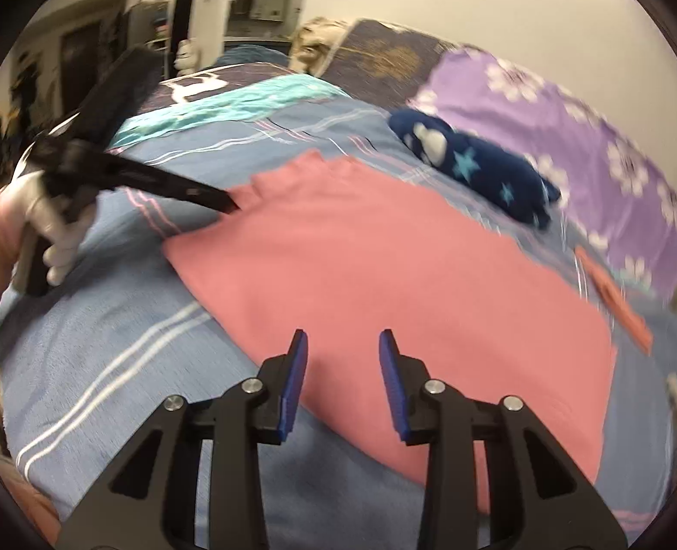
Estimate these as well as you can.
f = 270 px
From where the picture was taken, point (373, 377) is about 14.4 cm away.
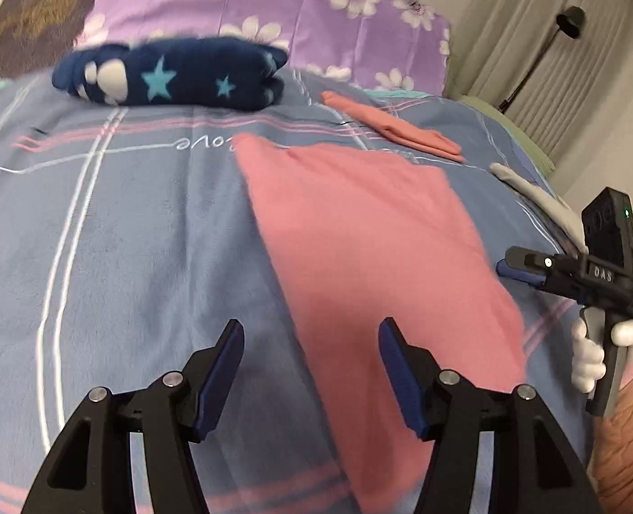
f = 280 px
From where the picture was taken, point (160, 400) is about 6.3 cm away.
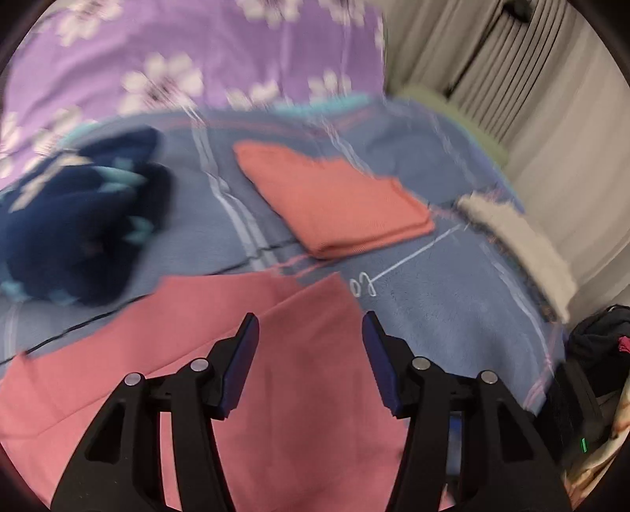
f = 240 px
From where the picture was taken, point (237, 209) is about 24.2 cm away.
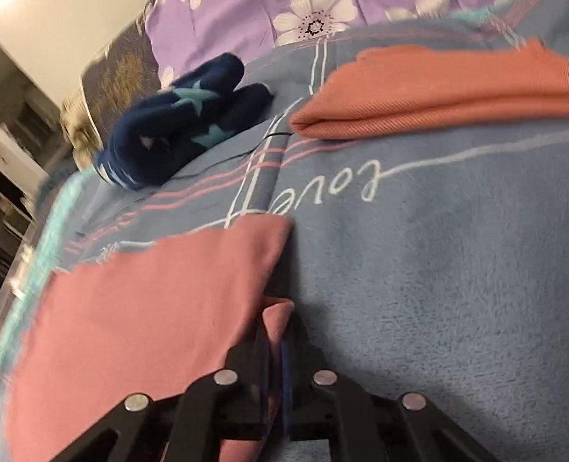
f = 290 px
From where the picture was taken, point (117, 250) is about 24.6 cm away.
